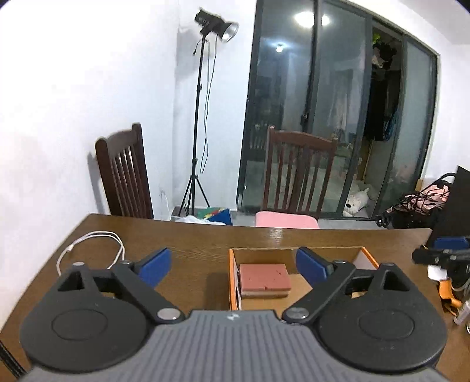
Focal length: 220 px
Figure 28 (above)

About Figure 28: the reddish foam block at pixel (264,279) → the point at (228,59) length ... 5.5 feet
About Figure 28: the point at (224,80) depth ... 5.2 feet
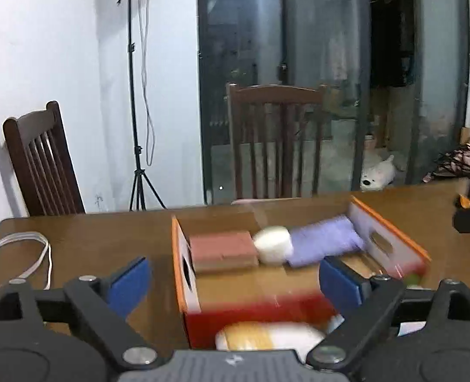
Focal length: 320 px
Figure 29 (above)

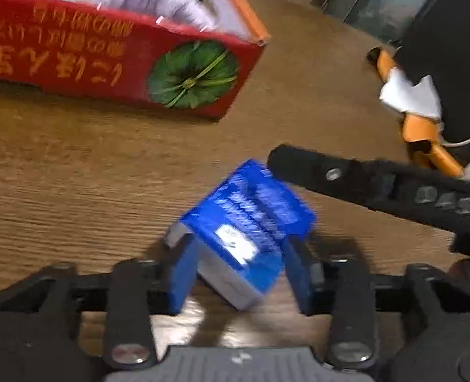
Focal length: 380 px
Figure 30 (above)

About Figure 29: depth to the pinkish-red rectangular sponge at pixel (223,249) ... 1.6 feet
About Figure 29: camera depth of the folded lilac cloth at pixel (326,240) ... 1.7 feet
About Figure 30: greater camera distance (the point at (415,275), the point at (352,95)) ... the point at (352,95)
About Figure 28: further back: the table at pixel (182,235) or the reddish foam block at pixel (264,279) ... the table
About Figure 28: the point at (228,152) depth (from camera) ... 6.1 feet
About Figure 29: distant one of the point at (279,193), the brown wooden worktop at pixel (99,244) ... the point at (279,193)
